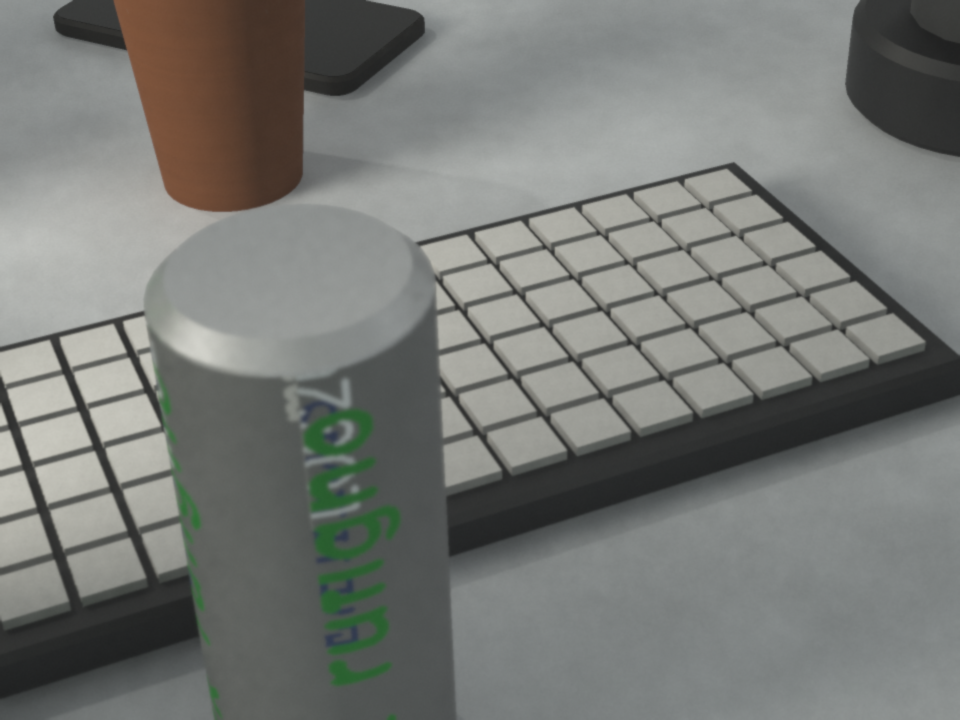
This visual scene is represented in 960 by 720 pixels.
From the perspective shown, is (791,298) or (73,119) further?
(73,119)

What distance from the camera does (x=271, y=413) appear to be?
29.1 centimetres

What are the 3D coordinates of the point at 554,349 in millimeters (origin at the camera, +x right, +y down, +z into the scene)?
(21, -3, 483)

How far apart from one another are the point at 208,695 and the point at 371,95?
31.0cm

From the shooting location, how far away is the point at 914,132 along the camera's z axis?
1.972 feet

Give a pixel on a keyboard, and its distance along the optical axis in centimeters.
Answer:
(535,398), 46.7 centimeters

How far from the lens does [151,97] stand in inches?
22.12

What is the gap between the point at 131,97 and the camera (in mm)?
655

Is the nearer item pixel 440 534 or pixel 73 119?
pixel 440 534

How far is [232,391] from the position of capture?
29.0 centimetres

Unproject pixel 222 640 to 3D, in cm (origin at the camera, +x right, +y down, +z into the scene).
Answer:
(-5.1, 5.6, 33.4)

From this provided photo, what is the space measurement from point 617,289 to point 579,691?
0.485 ft

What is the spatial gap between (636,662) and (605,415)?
0.253 ft

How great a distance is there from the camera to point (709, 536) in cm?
44.3

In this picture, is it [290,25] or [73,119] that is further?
[73,119]

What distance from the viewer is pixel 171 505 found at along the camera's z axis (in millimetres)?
432

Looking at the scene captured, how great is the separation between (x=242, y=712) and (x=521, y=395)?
15.0 cm

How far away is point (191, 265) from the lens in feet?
1.01
